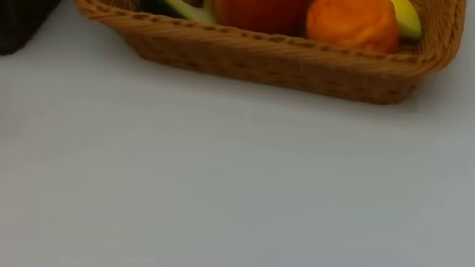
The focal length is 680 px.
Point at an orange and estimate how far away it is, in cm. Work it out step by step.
Position in the image: (351, 16)
Opposite edges: (308, 9), (397, 23)
Size in the image = sqrt((397 - 308)^2 + (23 - 9)^2) = 90 px
Actual size: about 7.1 cm
Distance = focal length * actual size / size in the image = 680 * 7.1 / 90 = 53.6 cm
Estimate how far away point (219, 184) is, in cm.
49.4
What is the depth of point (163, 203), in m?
0.479
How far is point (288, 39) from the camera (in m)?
0.502
